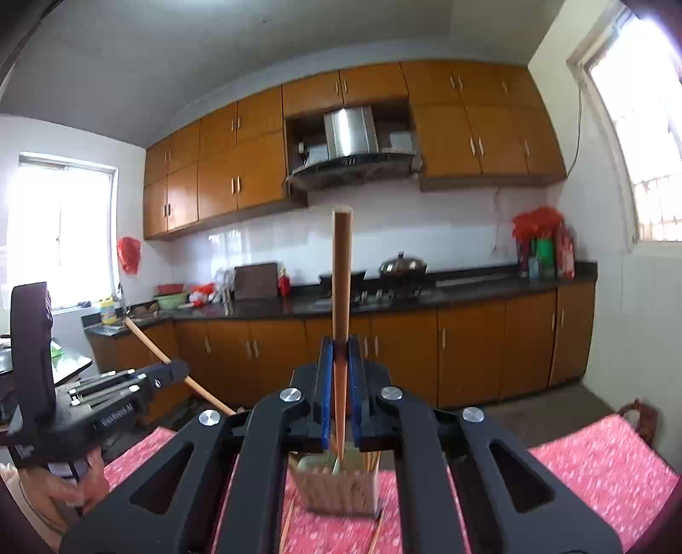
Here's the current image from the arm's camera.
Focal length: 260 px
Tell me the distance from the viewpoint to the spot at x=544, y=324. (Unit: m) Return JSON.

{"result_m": 1.213}

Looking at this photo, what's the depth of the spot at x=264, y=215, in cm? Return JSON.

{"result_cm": 208.9}

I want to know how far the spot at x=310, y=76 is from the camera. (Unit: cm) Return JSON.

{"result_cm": 156.0}

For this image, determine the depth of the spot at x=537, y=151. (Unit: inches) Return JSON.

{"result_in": 50.9}

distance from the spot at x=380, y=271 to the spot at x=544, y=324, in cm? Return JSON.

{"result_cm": 111.6}

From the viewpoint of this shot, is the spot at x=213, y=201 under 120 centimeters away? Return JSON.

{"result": false}

